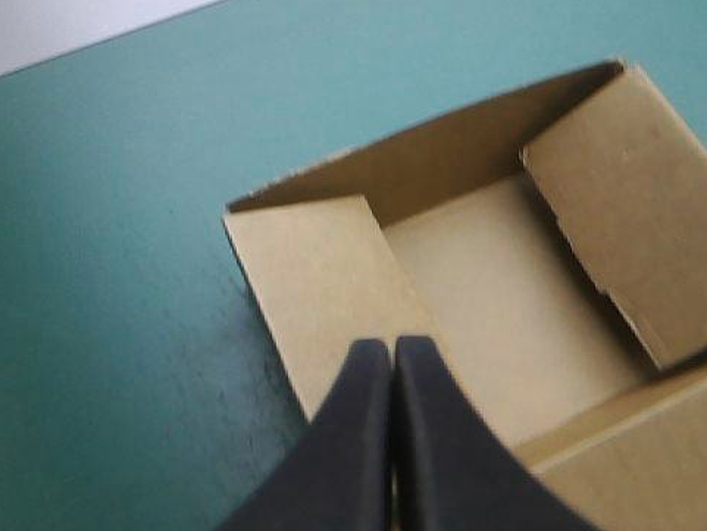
Distance (the spot at (585, 24), the spot at (240, 146)) (inches): 12.5
the spot at (240, 146) distance to camera (inches): 22.2
the spot at (585, 24) depth estimate (inches): 24.2
estimated depth of the spot at (282, 496) (inches): 3.0
nearer the camera, the spot at (382, 83) or the spot at (125, 381): spot at (125, 381)
